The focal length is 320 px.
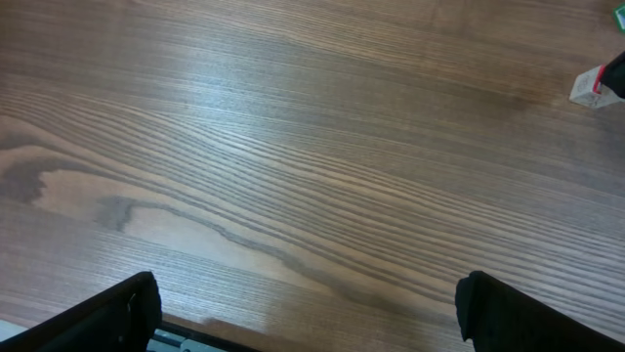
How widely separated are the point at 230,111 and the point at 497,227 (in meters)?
0.331

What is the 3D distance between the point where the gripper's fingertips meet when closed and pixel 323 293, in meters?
0.281

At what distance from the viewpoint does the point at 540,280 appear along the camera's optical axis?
340 millimetres

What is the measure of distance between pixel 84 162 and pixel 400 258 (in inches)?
15.67

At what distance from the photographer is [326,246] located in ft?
1.183

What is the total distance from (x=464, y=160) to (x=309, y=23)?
0.240 m

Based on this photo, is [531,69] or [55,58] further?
[55,58]

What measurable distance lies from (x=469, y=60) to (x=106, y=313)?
0.400m

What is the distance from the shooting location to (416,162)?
1.174ft

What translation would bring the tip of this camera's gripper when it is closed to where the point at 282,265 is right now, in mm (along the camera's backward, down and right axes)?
(-268, 68, -34)

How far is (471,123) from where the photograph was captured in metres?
0.355

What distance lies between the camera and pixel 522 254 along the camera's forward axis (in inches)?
13.51

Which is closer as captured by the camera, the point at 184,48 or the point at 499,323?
the point at 499,323

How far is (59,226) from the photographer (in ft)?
1.273

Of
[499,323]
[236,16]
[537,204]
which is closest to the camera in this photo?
[499,323]

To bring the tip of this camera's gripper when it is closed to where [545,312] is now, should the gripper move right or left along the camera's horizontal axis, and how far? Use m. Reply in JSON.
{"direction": "right", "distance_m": 0.051}

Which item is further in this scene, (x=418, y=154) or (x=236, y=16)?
(x=236, y=16)

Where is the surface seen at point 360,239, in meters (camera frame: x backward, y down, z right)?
(-0.358, 0.070, 0.054)

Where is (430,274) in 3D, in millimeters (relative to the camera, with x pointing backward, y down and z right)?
(-350, 108, 129)

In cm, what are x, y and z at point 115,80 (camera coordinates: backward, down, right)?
(-39.2, -12.0, -24.6)

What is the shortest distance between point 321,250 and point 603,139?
0.332 m

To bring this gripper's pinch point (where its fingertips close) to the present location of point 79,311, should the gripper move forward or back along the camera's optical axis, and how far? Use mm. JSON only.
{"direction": "back", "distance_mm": 28}

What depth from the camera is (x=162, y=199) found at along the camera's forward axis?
379mm

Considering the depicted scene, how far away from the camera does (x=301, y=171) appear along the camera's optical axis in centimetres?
36.8

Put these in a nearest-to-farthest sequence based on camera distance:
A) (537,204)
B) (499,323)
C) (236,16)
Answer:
(499,323), (537,204), (236,16)

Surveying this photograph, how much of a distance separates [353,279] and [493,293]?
286mm

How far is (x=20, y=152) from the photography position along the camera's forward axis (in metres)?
0.397
